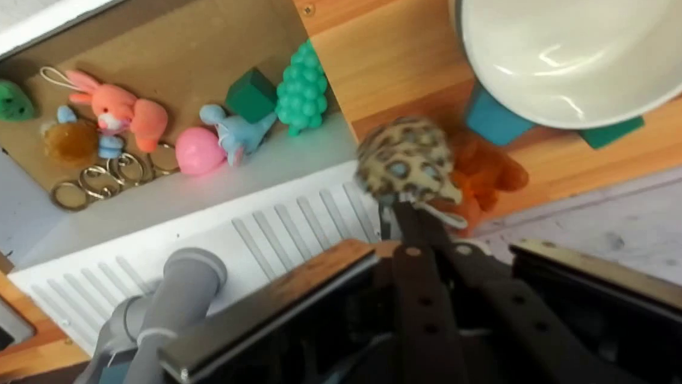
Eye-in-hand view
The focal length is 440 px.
How far do you reckon the spot at (9, 337) is from the spot at (263, 128)? [cm] Number only. 29.8
Estimate depth: the spot at (60, 152). [cm] Number only. 37.9
What depth would a depth sensor at the camera report for the spot at (9, 337)? [cm] Number only. 40.4
